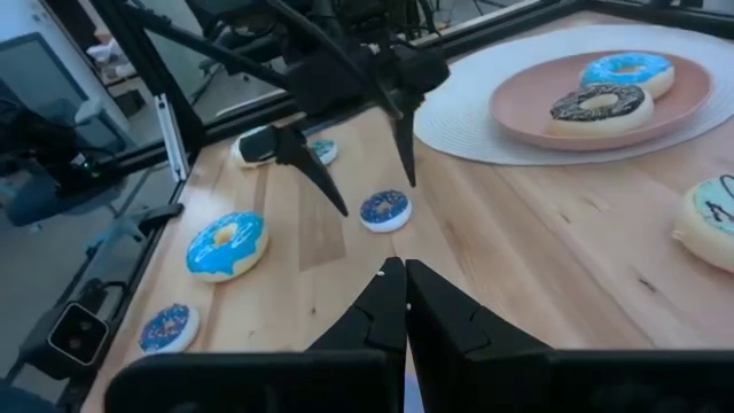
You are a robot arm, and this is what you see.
Determine whether the blue-iced donut located at (385,210) is narrower than 30 millimetres. Return a boolean.
false
